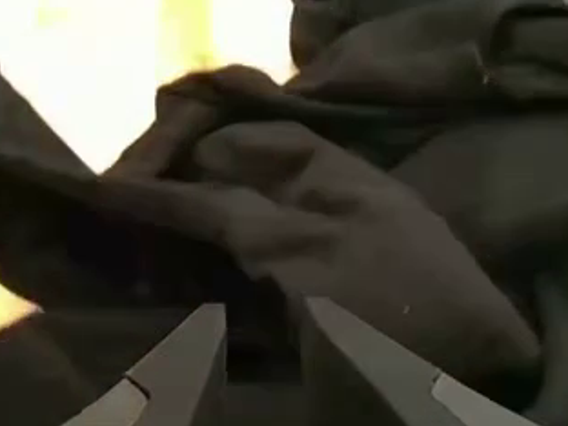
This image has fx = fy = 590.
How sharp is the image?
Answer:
Blurry
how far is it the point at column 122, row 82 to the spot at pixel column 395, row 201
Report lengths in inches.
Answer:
about 10.0 in
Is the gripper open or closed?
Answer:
Open
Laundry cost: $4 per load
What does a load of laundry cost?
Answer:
$4
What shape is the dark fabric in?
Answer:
Crumpled, with loose folds
